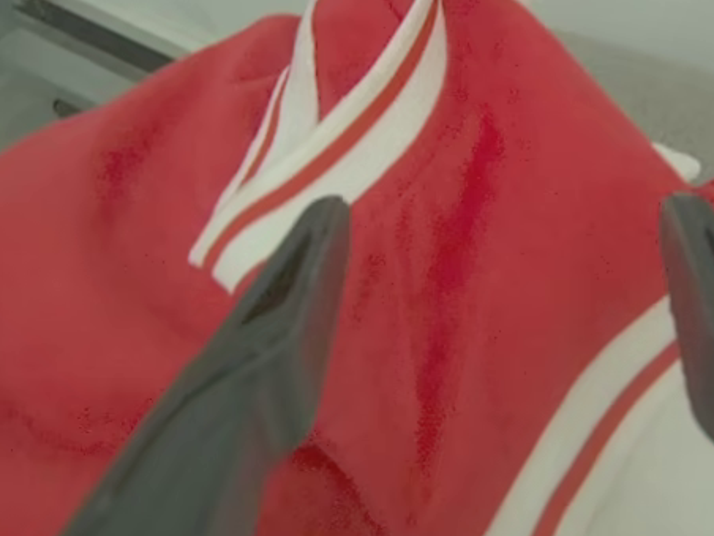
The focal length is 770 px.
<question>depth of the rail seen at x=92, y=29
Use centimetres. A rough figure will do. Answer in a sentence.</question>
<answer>Looking through the camera, the rail seen at x=92, y=29 is about 77 centimetres away.</answer>
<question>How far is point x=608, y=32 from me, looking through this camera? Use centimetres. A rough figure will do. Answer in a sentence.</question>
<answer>Measured from the camera, point x=608, y=32 is 47 centimetres away.</answer>
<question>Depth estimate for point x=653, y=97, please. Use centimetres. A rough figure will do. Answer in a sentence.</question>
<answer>From the viewpoint of this photo, point x=653, y=97 is 31 centimetres away.</answer>
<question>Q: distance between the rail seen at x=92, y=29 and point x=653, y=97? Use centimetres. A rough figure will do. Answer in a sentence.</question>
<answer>A string stretched from the rail seen at x=92, y=29 to point x=653, y=97 would measure 62 centimetres.</answer>
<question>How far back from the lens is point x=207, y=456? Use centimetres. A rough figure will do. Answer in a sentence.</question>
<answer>The depth of point x=207, y=456 is 8 centimetres.</answer>
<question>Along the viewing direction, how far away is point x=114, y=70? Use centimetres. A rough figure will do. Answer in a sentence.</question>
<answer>Point x=114, y=70 lies at roughly 75 centimetres from the camera.</answer>
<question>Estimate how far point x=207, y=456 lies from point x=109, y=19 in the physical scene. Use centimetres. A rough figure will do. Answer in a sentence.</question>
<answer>The distance from point x=109, y=19 to point x=207, y=456 is 76 centimetres.</answer>
